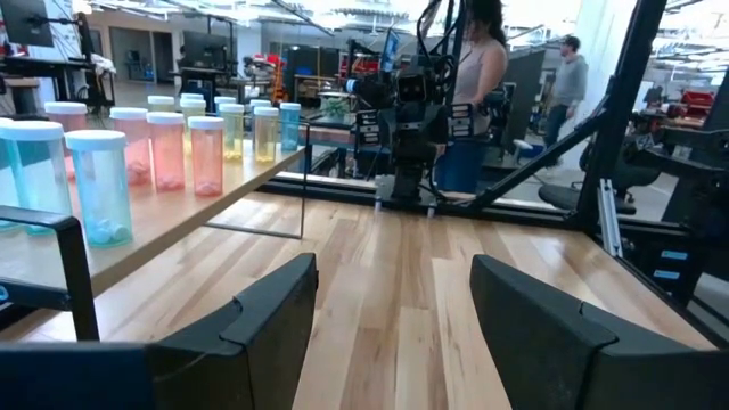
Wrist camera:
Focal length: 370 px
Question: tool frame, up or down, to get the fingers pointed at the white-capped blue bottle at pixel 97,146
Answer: up

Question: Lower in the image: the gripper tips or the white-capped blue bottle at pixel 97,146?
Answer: the gripper tips

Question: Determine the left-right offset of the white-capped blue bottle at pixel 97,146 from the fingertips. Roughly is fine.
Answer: 15 cm to the left

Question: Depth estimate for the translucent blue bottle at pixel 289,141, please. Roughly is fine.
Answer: 50 cm

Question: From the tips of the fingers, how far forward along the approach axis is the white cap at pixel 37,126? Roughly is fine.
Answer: 11 cm

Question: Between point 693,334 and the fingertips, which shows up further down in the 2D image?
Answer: point 693,334

